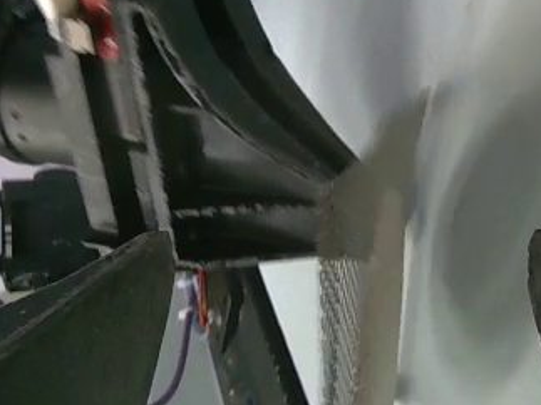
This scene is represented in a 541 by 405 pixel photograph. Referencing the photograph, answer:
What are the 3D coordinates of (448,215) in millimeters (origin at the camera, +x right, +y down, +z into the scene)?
(60, 4, 217)

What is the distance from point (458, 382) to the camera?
0.217 m

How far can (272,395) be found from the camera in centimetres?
40.6

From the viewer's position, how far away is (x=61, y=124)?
22.4cm

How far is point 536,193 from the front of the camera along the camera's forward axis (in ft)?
0.571

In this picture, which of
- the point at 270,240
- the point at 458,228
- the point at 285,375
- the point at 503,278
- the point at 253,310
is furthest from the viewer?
the point at 253,310

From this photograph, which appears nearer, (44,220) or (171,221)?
(171,221)

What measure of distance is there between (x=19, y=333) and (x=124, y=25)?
11.7 cm

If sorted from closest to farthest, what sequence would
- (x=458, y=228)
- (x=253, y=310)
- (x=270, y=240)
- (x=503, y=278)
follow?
1. (x=503, y=278)
2. (x=458, y=228)
3. (x=270, y=240)
4. (x=253, y=310)

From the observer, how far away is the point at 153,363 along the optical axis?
0.461ft

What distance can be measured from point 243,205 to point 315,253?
3.1 centimetres

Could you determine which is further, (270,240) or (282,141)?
(270,240)

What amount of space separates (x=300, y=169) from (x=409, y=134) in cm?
4.8

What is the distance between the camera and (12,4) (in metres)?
0.229

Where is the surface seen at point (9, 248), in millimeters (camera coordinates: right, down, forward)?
(-171, 30, 459)

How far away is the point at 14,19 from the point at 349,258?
0.137 metres

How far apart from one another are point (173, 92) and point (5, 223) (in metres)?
0.300

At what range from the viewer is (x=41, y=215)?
0.468 m

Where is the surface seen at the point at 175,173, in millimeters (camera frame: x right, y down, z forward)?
(-31, -10, 219)

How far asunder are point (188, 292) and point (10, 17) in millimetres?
426

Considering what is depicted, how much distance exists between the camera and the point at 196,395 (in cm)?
62.2

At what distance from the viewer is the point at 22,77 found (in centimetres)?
22.3

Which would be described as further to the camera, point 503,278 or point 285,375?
point 285,375
